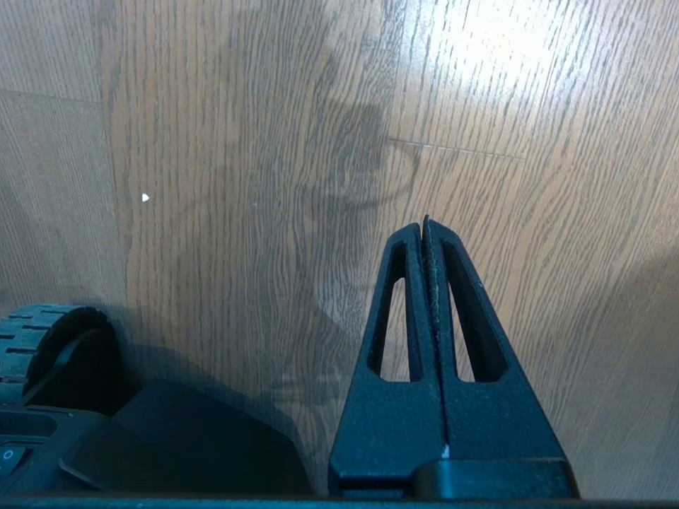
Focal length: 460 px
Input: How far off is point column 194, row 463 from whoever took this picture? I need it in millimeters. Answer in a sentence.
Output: Looking through the camera, point column 194, row 463 is about 386 mm away.
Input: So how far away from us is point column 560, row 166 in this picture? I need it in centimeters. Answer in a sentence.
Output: From the lens, point column 560, row 166 is about 40.0 cm away.
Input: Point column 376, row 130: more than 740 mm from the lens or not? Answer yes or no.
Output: No.
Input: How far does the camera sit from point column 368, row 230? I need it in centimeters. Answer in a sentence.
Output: From the viewpoint of this photo, point column 368, row 230 is 44.7 cm away.
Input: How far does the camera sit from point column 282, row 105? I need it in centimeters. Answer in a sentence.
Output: The camera is separated from point column 282, row 105 by 40.6 cm.
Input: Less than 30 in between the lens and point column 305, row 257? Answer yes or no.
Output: Yes.
